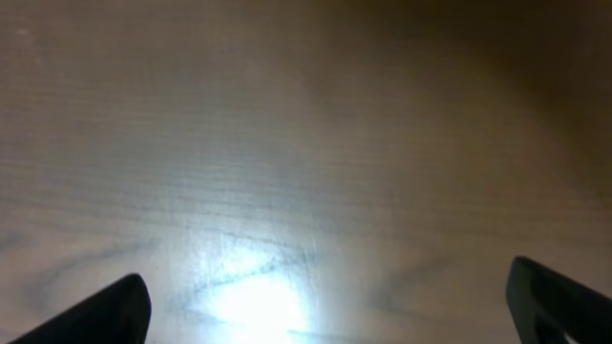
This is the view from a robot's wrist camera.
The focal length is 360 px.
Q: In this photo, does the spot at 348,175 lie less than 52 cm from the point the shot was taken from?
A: yes
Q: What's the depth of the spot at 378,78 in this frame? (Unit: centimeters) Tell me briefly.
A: About 21.7 cm from the camera.
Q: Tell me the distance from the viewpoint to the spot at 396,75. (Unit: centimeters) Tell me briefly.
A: Close to 21.7 cm.
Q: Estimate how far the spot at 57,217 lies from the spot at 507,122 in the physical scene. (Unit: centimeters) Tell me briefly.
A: They're about 29.6 cm apart.
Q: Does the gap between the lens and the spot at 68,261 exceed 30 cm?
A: no
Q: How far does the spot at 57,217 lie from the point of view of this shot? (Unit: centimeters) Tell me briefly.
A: I'd estimate 23.5 cm.
